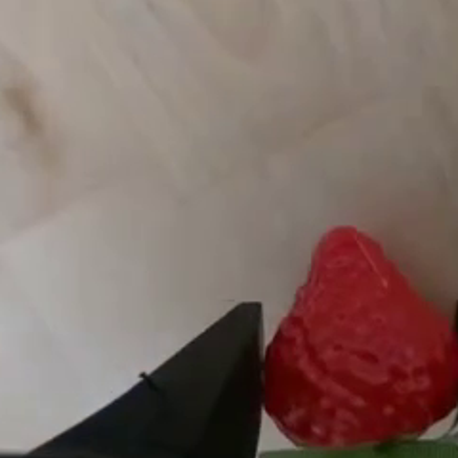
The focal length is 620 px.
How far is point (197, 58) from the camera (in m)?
0.11
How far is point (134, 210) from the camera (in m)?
0.13
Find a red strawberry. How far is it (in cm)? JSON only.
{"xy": [365, 361], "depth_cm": 8.9}
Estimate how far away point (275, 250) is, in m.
0.12
